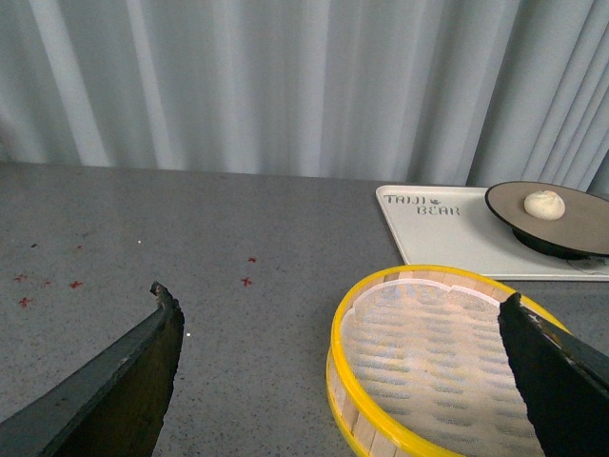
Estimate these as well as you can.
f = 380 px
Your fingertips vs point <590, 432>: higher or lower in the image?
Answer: higher
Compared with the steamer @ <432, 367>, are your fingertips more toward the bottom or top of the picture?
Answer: top
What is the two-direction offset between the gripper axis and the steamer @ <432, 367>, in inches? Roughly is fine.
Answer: 4in right; 9in down
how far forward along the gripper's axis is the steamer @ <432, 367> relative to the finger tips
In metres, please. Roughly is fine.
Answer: 0.17m
